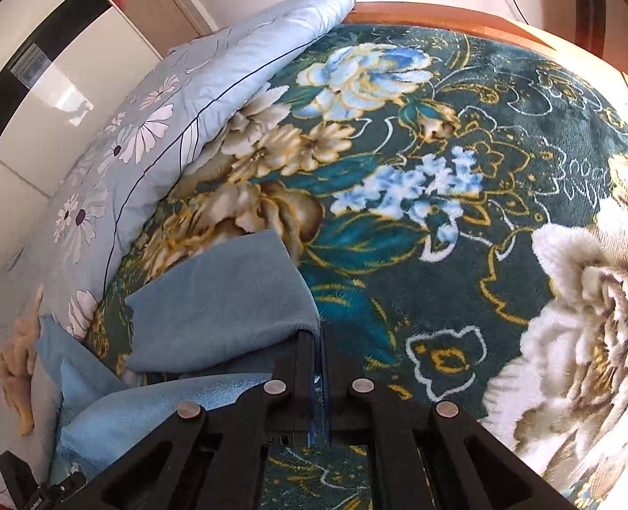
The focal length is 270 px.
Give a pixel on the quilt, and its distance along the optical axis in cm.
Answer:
(145, 144), 32.2 cm

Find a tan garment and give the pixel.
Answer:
(16, 366)

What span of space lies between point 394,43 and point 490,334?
0.404 metres

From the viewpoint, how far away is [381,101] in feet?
0.843

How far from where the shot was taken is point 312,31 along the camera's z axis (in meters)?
0.340

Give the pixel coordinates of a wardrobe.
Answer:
(47, 69)

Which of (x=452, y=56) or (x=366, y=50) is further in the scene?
(x=366, y=50)

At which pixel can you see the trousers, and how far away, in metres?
(220, 309), 0.193 metres

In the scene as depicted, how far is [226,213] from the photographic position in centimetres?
27.4

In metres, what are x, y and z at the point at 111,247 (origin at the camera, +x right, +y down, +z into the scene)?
(-0.283, -0.013, 0.301)

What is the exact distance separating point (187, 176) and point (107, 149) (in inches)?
17.13

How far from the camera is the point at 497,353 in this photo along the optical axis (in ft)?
0.440

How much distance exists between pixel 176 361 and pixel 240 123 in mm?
313

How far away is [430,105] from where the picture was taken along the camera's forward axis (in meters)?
0.230

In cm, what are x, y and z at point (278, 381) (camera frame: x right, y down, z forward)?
(-1.2, 4.1, 8.1)

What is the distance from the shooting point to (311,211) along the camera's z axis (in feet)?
0.764

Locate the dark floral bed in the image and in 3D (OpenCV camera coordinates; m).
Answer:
[469, 269], at (0.106, 0.009, 0.163)

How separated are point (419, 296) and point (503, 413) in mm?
101

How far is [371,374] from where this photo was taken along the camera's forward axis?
16.2 centimetres

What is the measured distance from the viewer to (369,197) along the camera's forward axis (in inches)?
8.52

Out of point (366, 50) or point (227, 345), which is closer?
point (227, 345)

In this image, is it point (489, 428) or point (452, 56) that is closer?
point (489, 428)
